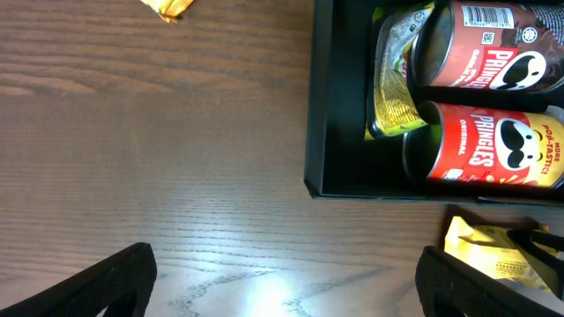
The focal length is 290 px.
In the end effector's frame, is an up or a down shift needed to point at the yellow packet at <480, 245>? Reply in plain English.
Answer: For pointing at the yellow packet at <480, 245>, the required vertical shift in the gripper's frame is down.
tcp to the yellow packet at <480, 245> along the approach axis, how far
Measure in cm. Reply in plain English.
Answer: Projected onto the approach axis, the distance from the fingertips to the yellow packet at <480, 245> comes to 12.3 cm.
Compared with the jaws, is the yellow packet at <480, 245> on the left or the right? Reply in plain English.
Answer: For alignment with the yellow packet at <480, 245>, the direction of travel is right.
